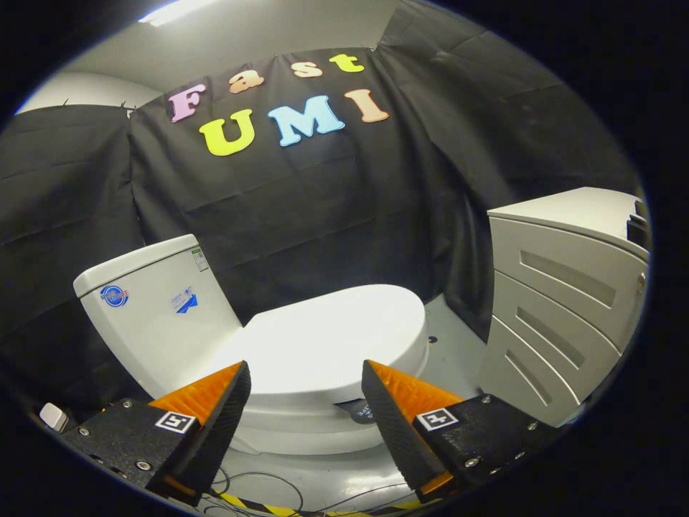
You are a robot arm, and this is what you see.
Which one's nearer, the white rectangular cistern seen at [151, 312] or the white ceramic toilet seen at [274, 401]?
white ceramic toilet
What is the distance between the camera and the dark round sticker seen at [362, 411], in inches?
7.6
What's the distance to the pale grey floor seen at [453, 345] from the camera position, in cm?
86.3
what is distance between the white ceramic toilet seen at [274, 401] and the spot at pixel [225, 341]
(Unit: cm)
29.2
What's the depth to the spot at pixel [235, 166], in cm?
102.7
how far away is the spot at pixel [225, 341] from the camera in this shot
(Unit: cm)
44.3
